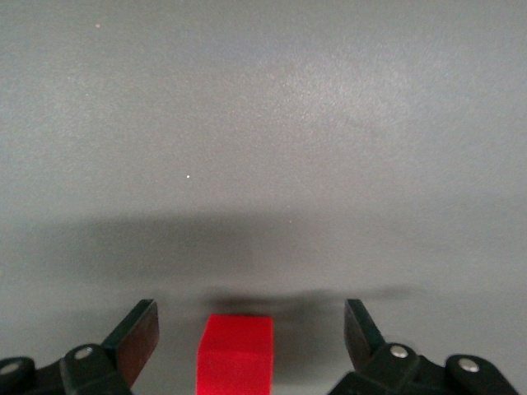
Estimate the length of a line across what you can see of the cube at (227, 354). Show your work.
True span ≈ 3.4 cm
Endpoints: (197, 354), (273, 354)
Span in the image = 273 − 197 = 76 px
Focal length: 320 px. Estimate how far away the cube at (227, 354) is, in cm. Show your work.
Distance from the camera = focal length × true span / span in the image = 320 × 3.4 / 76 = 14.3 cm
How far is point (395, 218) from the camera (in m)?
0.176
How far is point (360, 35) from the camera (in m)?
0.166
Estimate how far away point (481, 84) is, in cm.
17.0
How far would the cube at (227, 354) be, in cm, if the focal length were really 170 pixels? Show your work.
Distance from the camera = focal length × true span / span in the image = 170 × 3.4 / 76 = 7.6 cm
